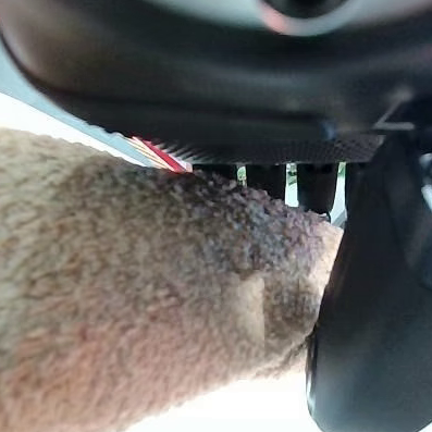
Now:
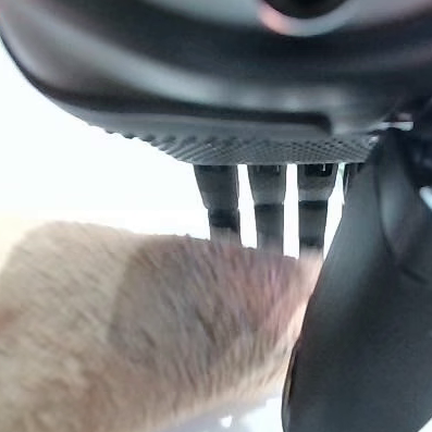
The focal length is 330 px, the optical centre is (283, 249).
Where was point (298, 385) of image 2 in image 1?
on the gripper
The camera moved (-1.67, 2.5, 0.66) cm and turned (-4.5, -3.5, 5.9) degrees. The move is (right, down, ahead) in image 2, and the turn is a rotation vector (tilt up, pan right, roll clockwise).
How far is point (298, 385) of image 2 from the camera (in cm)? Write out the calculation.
In image 1: it moves with the camera, so can't triangulate
Estimated depth ~ 8.0 cm
